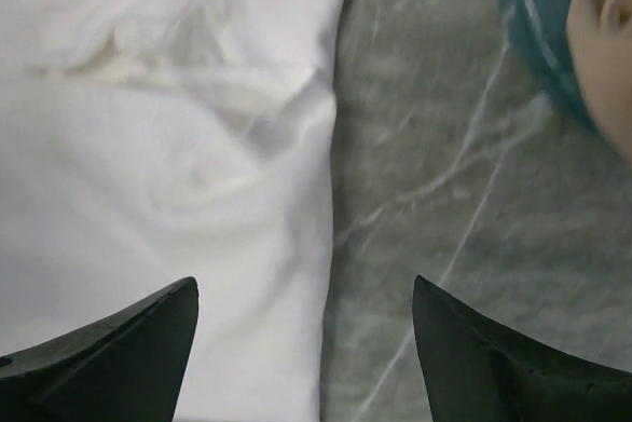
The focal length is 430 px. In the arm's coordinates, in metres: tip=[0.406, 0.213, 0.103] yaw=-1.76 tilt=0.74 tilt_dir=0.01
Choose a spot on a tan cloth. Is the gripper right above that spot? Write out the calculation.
Tan cloth: at (622, 54)
Spot straight below the gripper: (335, 249)
Gap right in the picture ~ 0.093 m
Gap up in the picture ~ 0.074 m
Picture right, in the arm's axes = (cos(yaw), sin(yaw)) = (cos(-1.76), sin(-1.76)) = (-0.188, -0.982)
Picture up, in the arm's axes = (-sin(yaw), cos(yaw)) = (0.982, -0.188)
Move = gap right * picture right + gap up * picture up = 0.093 * (-0.188, -0.982) + 0.074 * (0.982, -0.188) = (0.055, -0.105) m
Target = tip + move = (0.406, 0.213) + (0.055, -0.105) = (0.461, 0.108) m
Distance to move = sqrt(0.055**2 + (-0.105)**2) = 0.119 m
Lined up (within 0.02 m)? 0.119 >= 0.02, so no
